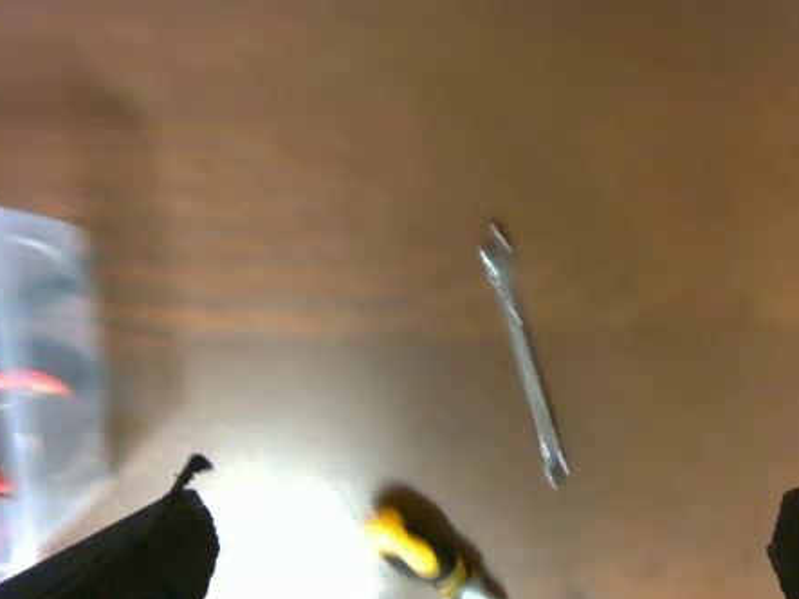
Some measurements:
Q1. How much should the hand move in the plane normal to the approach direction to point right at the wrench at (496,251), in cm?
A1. In the gripper's frame, pointing the fingers straight at the wrench at (496,251) calls for a shift of 0.3 centimetres to the right and 4.3 centimetres down.

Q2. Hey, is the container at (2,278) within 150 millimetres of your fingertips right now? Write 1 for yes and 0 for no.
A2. 0

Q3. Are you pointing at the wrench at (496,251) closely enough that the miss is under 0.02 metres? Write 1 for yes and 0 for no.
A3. 0

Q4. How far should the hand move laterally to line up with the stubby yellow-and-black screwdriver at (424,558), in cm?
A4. The off-center distance of the stubby yellow-and-black screwdriver at (424,558) from the gripper centerline is 4.1 centimetres to the left.

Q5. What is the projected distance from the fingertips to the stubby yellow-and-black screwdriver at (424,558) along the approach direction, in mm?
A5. The forward offset of the stubby yellow-and-black screwdriver at (424,558) from the gripper's fingertips along the approach axis is 194 millimetres.

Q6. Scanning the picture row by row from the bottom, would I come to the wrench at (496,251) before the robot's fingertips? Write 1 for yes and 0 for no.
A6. 0.

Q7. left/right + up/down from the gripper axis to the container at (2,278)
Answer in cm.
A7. To line the gripper up with the container at (2,278) in its own frame, it should move 28.5 centimetres to the left and 4.6 centimetres down.

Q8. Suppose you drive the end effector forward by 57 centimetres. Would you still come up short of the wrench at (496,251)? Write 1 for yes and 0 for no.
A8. 0

